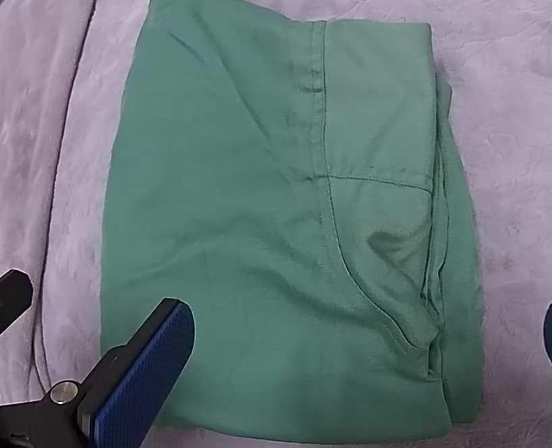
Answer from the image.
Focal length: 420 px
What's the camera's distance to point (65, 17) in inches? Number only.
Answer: 16
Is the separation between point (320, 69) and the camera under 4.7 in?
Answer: No.
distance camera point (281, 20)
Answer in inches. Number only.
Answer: 11
